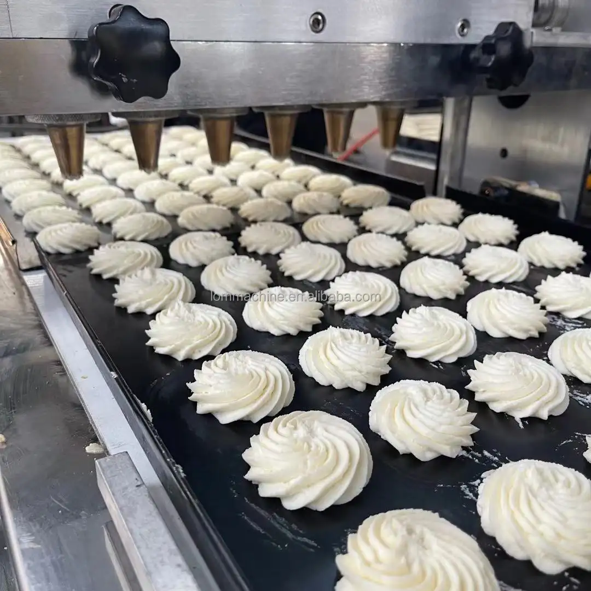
Query: At what distance from the camera does the metal nozzle at 67,139 appear? No need to be exact.
Result: 67cm.
Query: Has the black adjustment knob at 132,54 got more than 30cm of space between it and the camera?
Result: Yes.
Query: Between the surface at 503,400 and the black adjustment knob at 132,54, what's the distance? No need to be exact.
Result: 33cm.
Query: Which is nearer to us in this shot, the surface at 523,216 or the surface at 503,400?
Result: The surface at 503,400.
Query: In this picture, how far from the camera is the surface at 549,393? No need to be exact.
Result: 59cm.
Query: What depth does the camera see the surface at 183,405 at? No need to be exact.
Result: 60cm.
Query: Report the point-to-point distance between the metal nozzle at 67,139 and the surface at 523,216. No need to be exact.
Result: 45cm.
